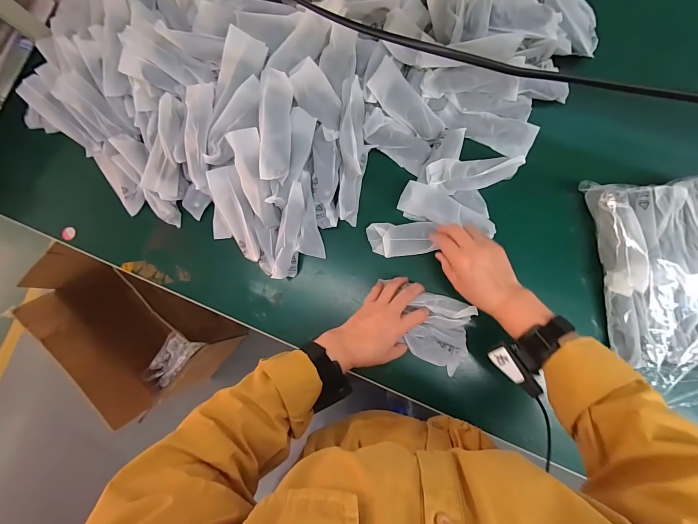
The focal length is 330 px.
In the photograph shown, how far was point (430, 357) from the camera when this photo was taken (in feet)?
1.523

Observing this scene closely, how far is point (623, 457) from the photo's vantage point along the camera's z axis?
282mm

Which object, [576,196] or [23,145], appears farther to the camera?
[23,145]

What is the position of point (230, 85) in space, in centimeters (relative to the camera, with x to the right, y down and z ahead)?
(-17.0, -25.3, 46.2)

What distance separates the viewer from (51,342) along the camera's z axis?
97.2 cm

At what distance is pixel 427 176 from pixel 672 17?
20.92 inches

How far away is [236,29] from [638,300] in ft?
2.195

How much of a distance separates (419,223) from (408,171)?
3.74 inches

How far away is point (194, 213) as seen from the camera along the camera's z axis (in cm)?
56.0

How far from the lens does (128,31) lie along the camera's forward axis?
1.527ft

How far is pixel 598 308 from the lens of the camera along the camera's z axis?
0.494m

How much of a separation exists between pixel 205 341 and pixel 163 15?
0.847m

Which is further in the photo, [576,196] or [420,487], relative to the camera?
[576,196]

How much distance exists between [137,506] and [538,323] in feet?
1.328

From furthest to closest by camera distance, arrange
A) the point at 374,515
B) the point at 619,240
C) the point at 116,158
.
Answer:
the point at 116,158 → the point at 619,240 → the point at 374,515

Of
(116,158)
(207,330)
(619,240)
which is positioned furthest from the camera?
(207,330)

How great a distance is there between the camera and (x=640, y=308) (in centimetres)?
44.4

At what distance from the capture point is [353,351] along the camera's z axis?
0.429 m

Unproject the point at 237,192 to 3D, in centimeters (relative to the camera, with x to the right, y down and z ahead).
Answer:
(-17.3, -10.9, 51.0)

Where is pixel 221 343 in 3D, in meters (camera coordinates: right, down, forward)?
(-0.429, 0.273, 1.115)

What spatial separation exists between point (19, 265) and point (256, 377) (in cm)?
164.3

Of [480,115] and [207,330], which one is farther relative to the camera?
[207,330]

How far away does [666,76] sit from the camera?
58.2 cm
